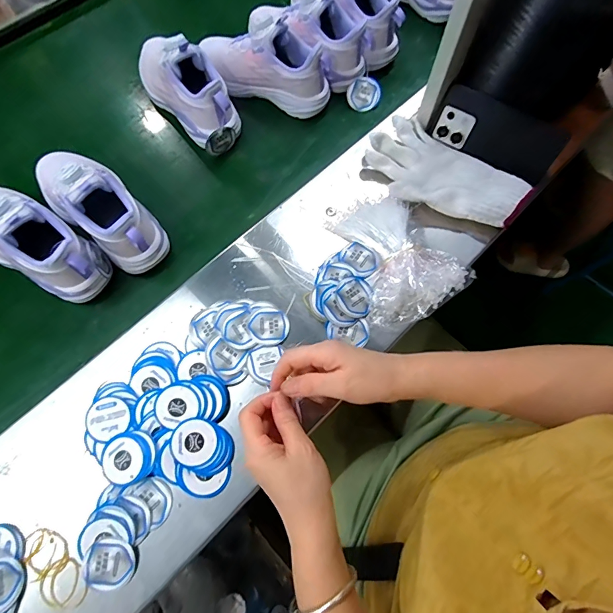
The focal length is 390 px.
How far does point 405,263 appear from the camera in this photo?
465mm

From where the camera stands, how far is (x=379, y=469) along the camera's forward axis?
20.67 inches

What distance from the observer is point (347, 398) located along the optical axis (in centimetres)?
34.8

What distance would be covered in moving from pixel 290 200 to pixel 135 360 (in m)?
0.28

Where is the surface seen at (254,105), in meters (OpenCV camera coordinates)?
(-0.083, -0.322, 0.629)

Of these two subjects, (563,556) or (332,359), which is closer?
(563,556)

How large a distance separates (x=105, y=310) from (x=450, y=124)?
521 millimetres

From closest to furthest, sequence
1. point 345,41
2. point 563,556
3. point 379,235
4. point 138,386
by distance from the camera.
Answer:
1. point 563,556
2. point 138,386
3. point 379,235
4. point 345,41

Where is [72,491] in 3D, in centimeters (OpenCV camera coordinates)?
(-23.9, 18.9, 40.2)

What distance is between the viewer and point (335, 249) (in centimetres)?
50.6

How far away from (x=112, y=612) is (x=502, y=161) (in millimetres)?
668

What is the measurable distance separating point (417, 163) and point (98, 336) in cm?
47.5

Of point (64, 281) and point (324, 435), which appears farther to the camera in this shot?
point (324, 435)

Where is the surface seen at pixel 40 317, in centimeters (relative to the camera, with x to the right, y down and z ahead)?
(-33.3, 1.4, 49.1)

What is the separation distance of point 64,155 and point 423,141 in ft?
1.61

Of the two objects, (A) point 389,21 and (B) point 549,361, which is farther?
(A) point 389,21

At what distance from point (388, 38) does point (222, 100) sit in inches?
11.74

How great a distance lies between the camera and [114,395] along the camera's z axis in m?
0.43

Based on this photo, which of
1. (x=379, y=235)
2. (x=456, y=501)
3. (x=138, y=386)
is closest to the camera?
(x=456, y=501)

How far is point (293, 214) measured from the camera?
0.53m

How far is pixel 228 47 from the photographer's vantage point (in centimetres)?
57.7

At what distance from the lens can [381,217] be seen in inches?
19.45

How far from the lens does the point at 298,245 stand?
0.52 meters
